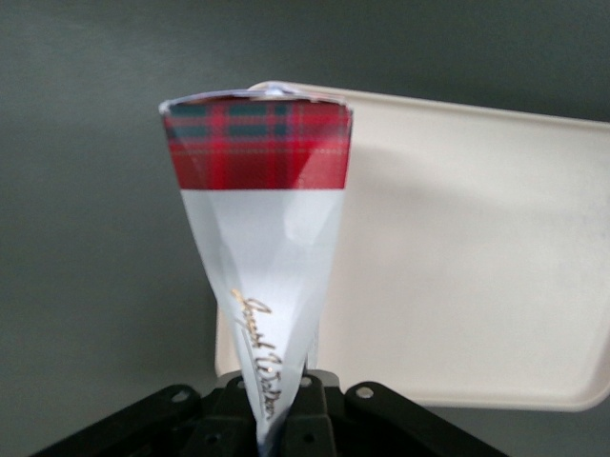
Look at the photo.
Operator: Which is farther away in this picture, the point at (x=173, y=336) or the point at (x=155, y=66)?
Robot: point at (x=173, y=336)
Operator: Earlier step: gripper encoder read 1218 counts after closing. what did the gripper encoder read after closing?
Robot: 1218 counts
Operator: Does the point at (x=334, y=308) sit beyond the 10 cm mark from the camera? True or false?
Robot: true
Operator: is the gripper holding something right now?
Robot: Yes, it is.
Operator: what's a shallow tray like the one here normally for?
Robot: Holding or carrying items
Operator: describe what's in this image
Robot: A black gripper holds a white packet with a red plaid end over a cream tray on a dark grey-green surface.
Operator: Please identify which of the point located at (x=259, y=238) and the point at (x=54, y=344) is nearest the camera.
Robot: point located at (x=259, y=238)
